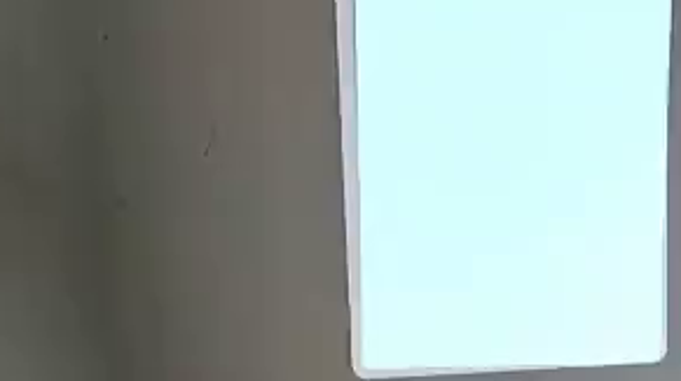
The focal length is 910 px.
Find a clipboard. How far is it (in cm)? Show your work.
Pixel: (506, 146)
Edges: (343, 152), (668, 139)
Size in the image = sqrt((668 - 343)^2 + (152 - 139)^2) = 325 px
Actual size ≈ 22.2 cm
Depth = focal length * actual size / size in the image = 910 * 22.2 / 325 = 62.2 cm
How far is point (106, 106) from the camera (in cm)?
60.7
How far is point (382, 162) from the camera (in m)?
0.62
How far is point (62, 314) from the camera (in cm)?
62.4
